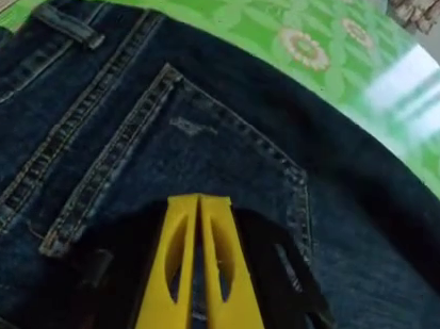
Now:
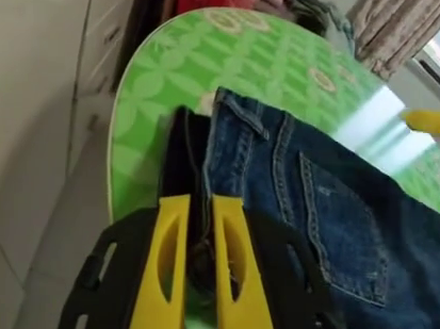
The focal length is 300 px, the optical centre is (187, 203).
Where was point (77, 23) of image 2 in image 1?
out of view
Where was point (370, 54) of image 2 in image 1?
[406, 1]
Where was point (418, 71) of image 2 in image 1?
out of view
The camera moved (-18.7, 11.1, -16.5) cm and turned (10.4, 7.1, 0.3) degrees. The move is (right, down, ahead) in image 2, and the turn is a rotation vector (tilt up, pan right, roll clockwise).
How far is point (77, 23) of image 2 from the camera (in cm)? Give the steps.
In image 1: out of view, so can't triangulate
Estimated depth ~ 53.6 cm
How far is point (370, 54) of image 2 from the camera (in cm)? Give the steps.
In image 1: (406, 1)
Lens distortion: too large to triangulate
Estimated depth ~ 165.6 cm
